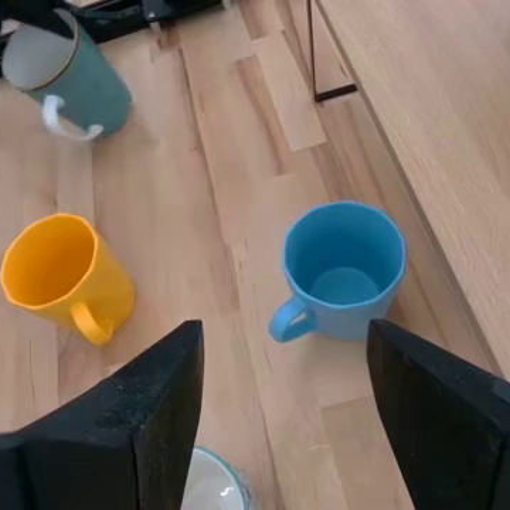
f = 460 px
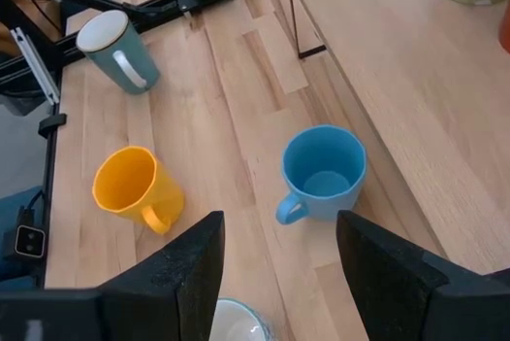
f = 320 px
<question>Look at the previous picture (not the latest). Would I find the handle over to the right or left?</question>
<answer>left</answer>
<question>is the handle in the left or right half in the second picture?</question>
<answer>left</answer>
